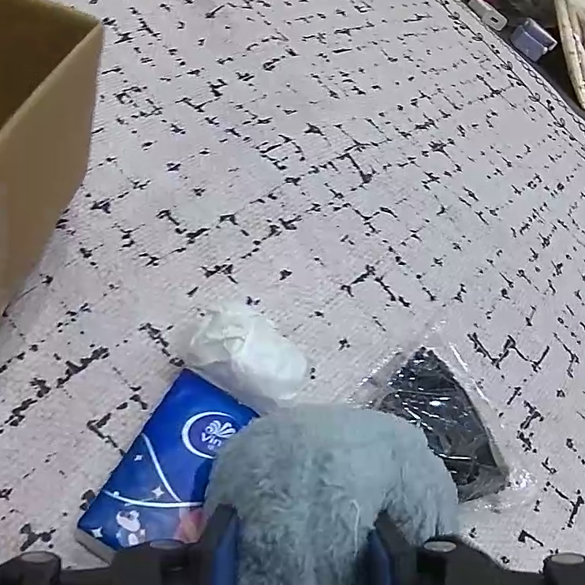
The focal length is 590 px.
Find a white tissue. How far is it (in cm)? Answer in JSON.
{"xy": [251, 351], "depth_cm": 19.5}
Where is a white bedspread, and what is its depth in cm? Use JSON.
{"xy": [388, 171], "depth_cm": 32.0}
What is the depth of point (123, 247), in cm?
23.2
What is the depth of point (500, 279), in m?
0.32
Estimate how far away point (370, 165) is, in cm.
31.5
